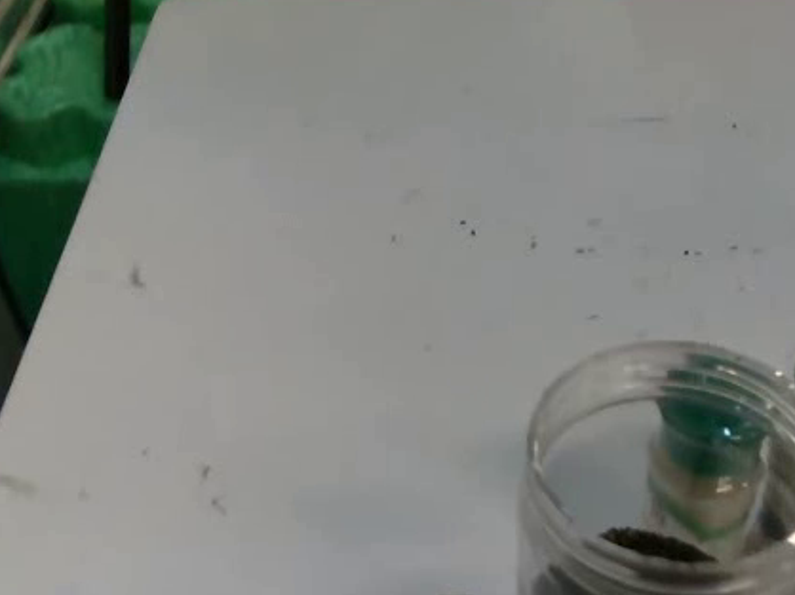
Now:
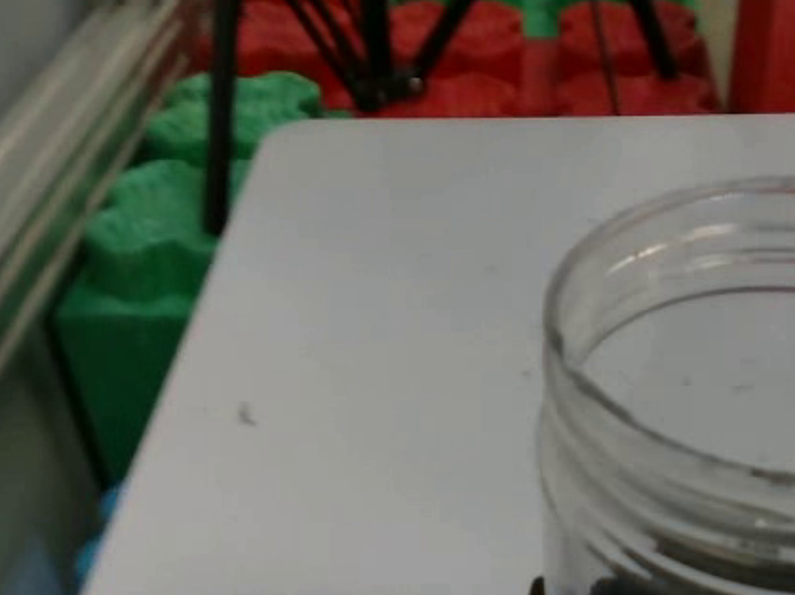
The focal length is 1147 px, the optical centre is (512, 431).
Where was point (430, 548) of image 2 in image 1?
[296, 401]
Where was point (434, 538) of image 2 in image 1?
[300, 393]
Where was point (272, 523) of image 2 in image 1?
[158, 379]
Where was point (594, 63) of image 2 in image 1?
out of view
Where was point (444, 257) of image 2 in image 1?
[326, 131]
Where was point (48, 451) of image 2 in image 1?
out of view
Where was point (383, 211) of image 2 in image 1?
[271, 84]
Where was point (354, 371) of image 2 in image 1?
[237, 241]
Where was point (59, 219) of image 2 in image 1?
out of view
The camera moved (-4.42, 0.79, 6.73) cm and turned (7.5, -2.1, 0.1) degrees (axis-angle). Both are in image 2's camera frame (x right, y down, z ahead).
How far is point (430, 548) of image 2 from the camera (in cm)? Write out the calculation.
In image 1: (296, 401)
Lens distortion: small
Without the rotation = (296, 401) rotated by (-7.5, 2.1, -0.1) degrees = (338, 552)
Shift in x = 338 − 430 = -92 px
Pixels from centre = 338 − 512 = -174 px
Depth = (focal length × move right − pixels from centre × move ahead) / shift = (1147 × (-4.42) − (-174) × 6.73) / (-92) = (-5069.74 − (-1171.02)) / (-92) = -3898.72 / (-92) = 42.4 cm
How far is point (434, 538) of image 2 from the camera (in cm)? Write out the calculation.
In image 1: (300, 393)
Lens distortion: small
Without the rotation = (300, 393) rotated by (-7.5, 2.1, -0.1) degrees = (343, 544)
Shift in x = 343 − 434 = -91 px
Pixels from centre = 343 − 512 = -169 px
Depth = (focal length × move right − pixels from centre × move ahead) / shift = (1147 × (-4.42) − (-169) × 6.73) / (-91) = (-5069.74 − (-1137.37)) / (-91) = -3932.37 / (-91) = 43.2 cm
